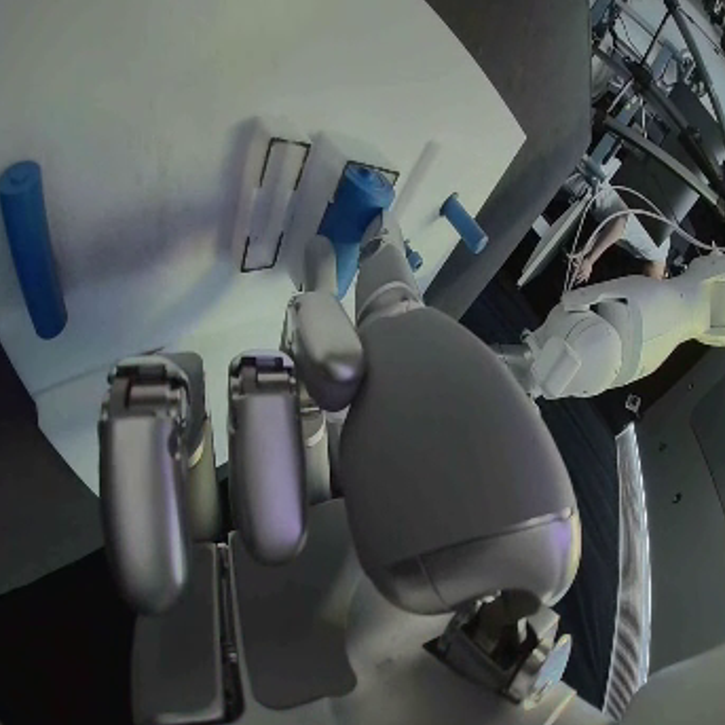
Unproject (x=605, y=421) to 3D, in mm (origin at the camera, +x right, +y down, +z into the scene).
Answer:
(2336, 521, 2140)

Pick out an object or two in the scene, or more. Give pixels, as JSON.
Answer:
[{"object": "task board", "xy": [149, 58]}]

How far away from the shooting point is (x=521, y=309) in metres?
2.114

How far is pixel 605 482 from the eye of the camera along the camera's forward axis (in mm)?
1677

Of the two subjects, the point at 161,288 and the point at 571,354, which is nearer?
the point at 161,288

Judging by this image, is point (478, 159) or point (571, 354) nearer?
point (478, 159)

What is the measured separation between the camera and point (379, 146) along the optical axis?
5.30 inches

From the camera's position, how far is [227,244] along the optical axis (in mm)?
119

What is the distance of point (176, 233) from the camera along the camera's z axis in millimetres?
97

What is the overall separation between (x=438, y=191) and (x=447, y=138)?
4.2 cm

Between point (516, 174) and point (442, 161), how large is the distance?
19.1 cm

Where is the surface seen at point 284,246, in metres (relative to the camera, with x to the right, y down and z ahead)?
(-0.038, -0.044, 0.128)

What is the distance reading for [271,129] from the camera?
0.280ft

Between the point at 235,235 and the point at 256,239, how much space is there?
0.041 feet

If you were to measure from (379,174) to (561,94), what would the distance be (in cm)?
28.4

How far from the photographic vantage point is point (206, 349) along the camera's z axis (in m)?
0.161

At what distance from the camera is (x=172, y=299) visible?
0.385 ft

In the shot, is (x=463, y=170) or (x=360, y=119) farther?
(x=463, y=170)
